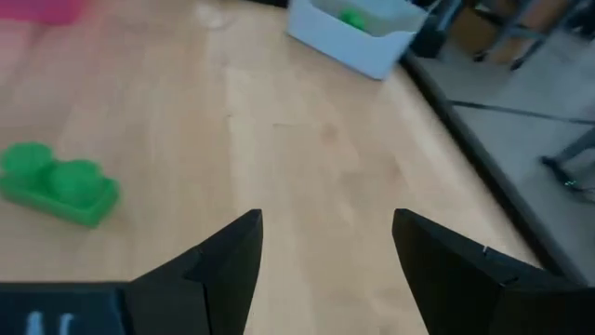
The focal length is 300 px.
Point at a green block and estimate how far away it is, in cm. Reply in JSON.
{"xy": [62, 187], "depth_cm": 18.9}
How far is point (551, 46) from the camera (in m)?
4.411
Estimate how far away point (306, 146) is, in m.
0.317
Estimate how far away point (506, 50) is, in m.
3.109
